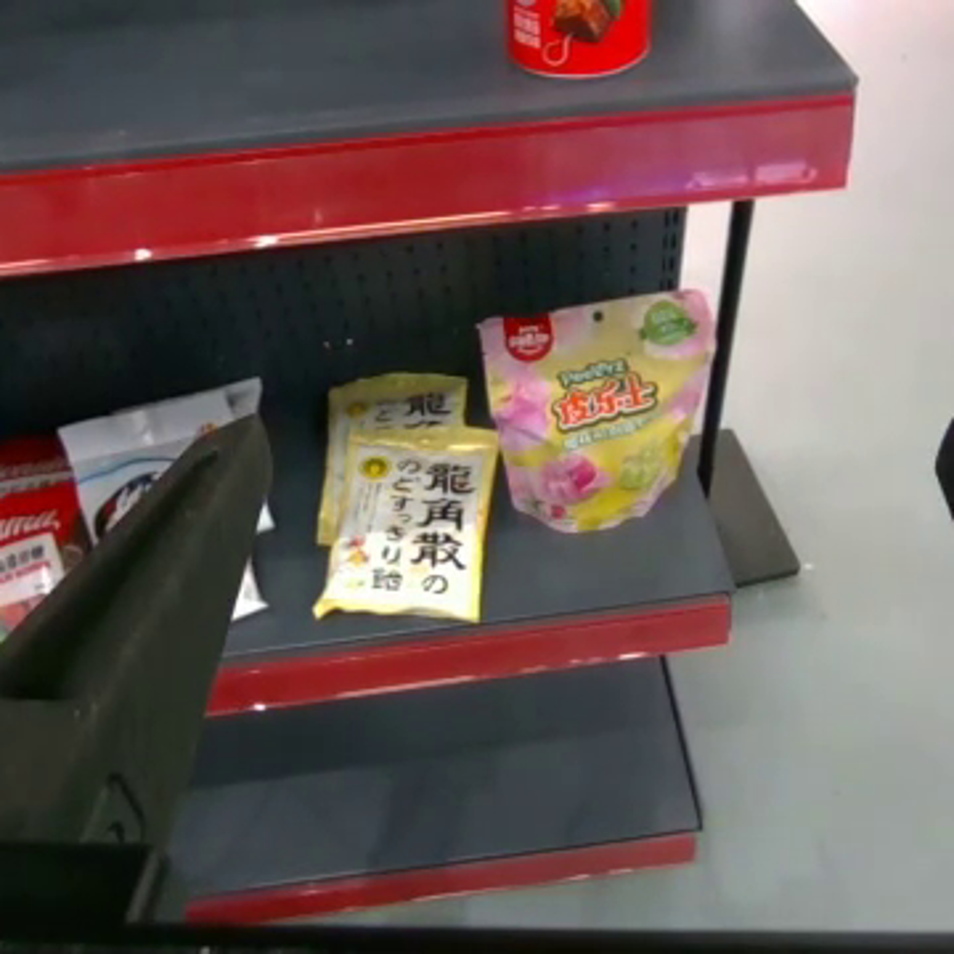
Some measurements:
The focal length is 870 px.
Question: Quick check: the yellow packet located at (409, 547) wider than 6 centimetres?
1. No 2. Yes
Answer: 2

